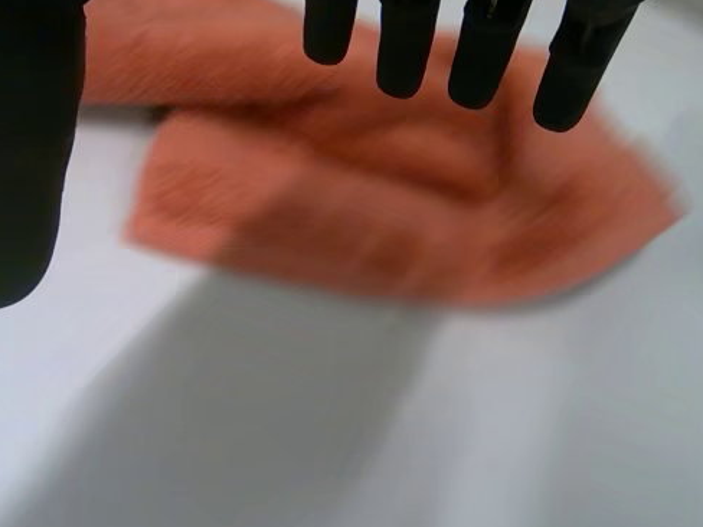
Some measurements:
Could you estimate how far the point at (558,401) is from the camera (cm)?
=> I'd estimate 24.3 cm.
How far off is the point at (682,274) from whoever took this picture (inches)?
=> Roughly 12.9 in.
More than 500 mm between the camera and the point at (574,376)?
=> no
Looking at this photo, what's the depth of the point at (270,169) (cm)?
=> Around 27.0 cm.
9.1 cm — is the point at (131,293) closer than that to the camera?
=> no
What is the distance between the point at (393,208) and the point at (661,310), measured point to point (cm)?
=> Roughly 15.0 cm in a straight line.
